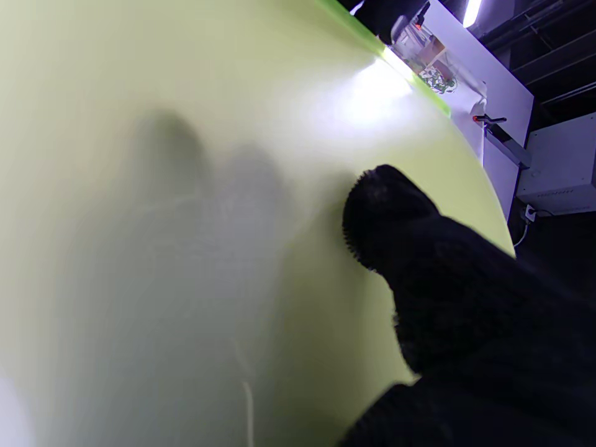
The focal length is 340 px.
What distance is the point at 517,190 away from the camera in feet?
8.11

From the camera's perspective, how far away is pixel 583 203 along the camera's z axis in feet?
7.42

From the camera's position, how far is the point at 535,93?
2.56m

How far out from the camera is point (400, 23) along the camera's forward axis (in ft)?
0.72

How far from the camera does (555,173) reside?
2298 millimetres

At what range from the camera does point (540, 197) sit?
2.39m

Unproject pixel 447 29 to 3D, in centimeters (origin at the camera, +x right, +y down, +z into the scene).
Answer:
(83.2, -109.0, 199.4)

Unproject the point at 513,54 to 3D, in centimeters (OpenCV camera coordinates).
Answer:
(177.8, -140.3, 298.5)

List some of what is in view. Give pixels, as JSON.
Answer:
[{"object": "sheet", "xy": [64, 218]}]

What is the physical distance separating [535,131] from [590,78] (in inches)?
15.49

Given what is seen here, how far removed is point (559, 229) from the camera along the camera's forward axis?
234.5 centimetres

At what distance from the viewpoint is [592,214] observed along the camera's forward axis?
2.23m
